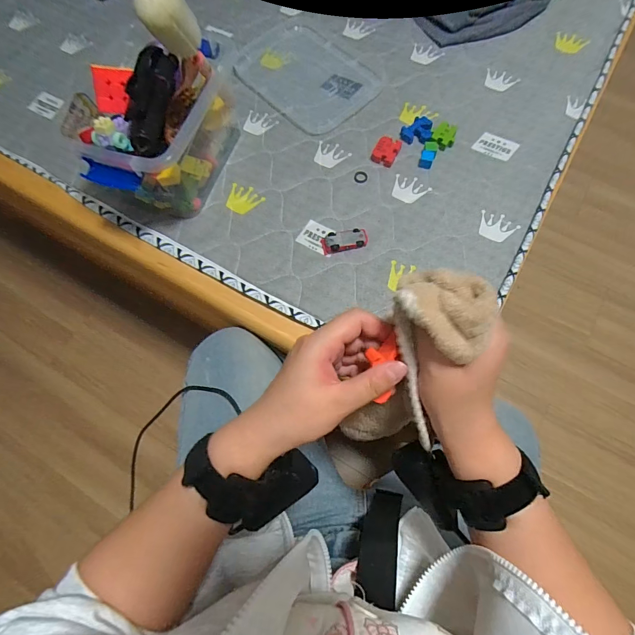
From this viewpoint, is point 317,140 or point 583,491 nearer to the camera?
point 317,140

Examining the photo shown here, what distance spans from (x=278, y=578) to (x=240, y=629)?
0.033 meters

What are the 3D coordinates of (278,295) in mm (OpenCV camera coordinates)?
(-62, -35, 579)

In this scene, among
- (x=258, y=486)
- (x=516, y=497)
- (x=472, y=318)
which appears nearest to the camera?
(x=472, y=318)

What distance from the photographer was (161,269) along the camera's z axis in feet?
2.016

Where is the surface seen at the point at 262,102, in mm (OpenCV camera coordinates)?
(-106, -413, 706)

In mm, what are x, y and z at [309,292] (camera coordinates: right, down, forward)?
(-13, -39, 583)

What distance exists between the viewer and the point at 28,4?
0.811 metres

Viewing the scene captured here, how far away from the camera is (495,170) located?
0.639 metres

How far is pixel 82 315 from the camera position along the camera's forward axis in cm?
109.5

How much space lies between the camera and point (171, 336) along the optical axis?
43.29 inches

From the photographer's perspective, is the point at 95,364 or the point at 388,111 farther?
the point at 95,364

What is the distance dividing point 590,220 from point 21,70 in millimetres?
1474

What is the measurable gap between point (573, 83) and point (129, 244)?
2.814ft

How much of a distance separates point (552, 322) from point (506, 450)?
36.06 inches

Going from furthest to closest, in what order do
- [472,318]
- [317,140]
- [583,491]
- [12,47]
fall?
1. [583,491]
2. [12,47]
3. [317,140]
4. [472,318]

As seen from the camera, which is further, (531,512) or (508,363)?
(508,363)

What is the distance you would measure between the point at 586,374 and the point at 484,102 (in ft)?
2.410

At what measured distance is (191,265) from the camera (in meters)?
0.601

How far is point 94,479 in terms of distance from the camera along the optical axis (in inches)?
36.43

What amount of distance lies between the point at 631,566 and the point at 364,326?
3.497ft

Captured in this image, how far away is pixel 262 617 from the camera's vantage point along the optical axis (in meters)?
0.165

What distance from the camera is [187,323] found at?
1.072 metres
